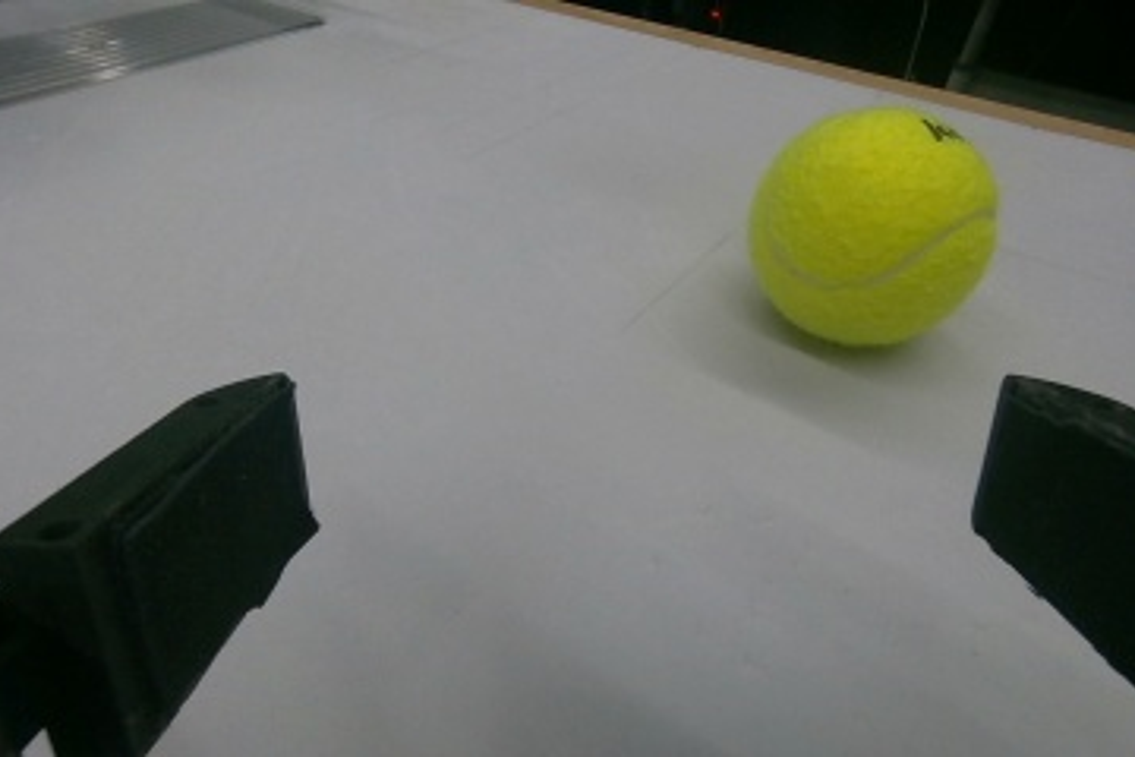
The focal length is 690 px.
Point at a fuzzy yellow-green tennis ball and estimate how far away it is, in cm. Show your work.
Position in the image: (874, 212)
Edge pixels: (874, 108), (874, 345)
Span in pixels = 345 - 108 = 237 px
True span ≈ 6.2 cm
Distance = focal length · true span / span in pixels = 690 · 6.2 / 237 = 18.1 cm
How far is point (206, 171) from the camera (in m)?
0.277
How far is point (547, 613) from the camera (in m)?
0.140
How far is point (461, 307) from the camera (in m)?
0.217
